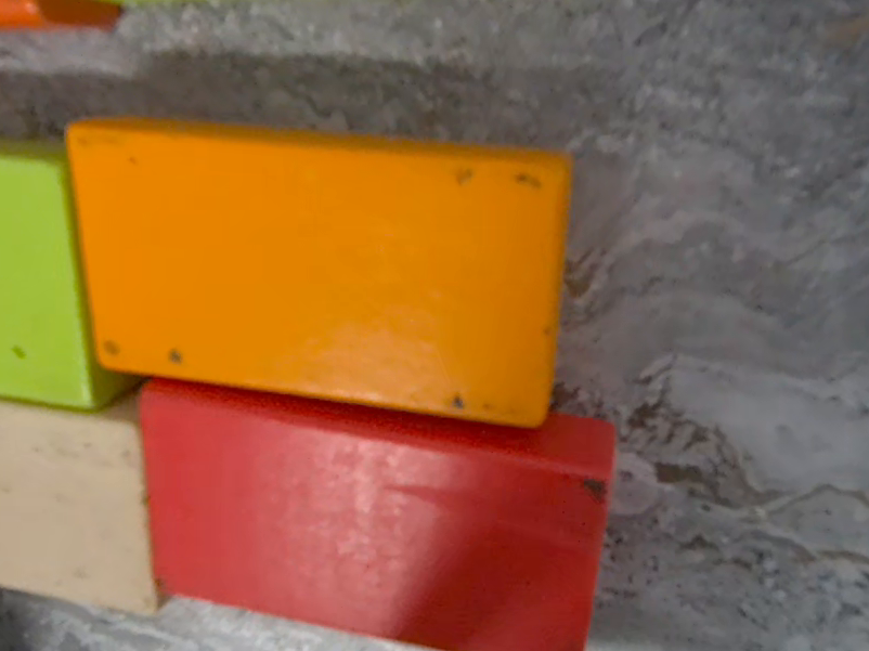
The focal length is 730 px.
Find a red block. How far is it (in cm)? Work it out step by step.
Location: (422, 530)
Opposite edges: (149, 489), (601, 550)
Span in the image = √((601 - 149)² + (550 - 489)²) = 456 px
Actual span ≈ 5.9 cm
Depth = focal length × actual span / span in the image = 730 × 5.9 / 456 = 9.4 cm
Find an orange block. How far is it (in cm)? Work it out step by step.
Location: (341, 269)
Opposite edges: (83, 254), (559, 291)
Span in the image = √((559 - 83)² + (291 - 254)²) = 477 px
Actual span ≈ 5.7 cm
Depth = focal length × actual span / span in the image = 730 × 5.7 / 477 = 8.7 cm
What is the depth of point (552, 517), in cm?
8.6
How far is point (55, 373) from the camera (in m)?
0.092
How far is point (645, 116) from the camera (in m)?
0.086
